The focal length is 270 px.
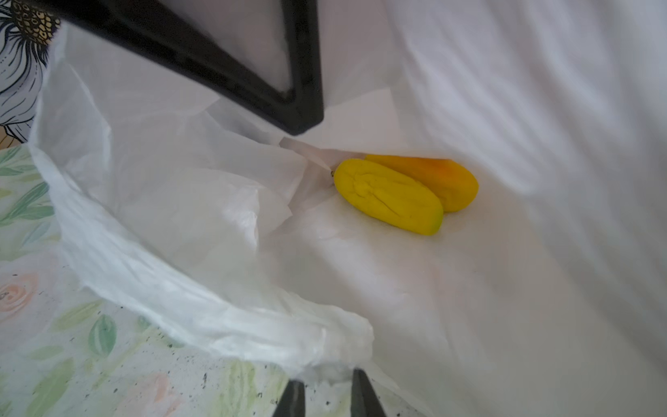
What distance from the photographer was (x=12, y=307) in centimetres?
22.3

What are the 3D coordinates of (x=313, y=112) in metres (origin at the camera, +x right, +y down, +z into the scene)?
(-0.008, -0.033, 0.104)

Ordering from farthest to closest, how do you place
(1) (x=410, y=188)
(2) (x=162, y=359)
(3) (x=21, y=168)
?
(3) (x=21, y=168)
(1) (x=410, y=188)
(2) (x=162, y=359)

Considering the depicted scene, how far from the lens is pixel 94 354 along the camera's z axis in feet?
0.647

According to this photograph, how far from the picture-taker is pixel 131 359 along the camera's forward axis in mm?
195

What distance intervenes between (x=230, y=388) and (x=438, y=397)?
145mm

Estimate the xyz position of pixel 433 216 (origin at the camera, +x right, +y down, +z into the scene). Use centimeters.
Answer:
(9.5, 0.9, 26.1)

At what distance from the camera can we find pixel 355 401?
81mm

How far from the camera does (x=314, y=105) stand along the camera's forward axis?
4.06 inches

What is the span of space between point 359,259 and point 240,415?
0.479ft

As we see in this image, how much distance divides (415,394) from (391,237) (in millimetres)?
132

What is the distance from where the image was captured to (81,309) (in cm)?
22.2

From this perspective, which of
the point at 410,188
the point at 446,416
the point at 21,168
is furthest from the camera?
the point at 21,168

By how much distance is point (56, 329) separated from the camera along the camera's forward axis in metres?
0.210

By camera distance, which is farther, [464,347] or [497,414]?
[464,347]

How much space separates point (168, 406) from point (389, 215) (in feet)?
0.750

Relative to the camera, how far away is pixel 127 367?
0.191 metres

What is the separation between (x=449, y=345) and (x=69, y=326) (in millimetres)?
306

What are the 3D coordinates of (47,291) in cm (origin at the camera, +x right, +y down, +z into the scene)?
(-25.8, 7.0, 23.4)

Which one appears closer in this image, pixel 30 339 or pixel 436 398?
pixel 436 398

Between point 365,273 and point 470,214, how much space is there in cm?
14.1

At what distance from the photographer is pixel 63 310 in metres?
0.221

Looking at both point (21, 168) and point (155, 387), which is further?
point (21, 168)
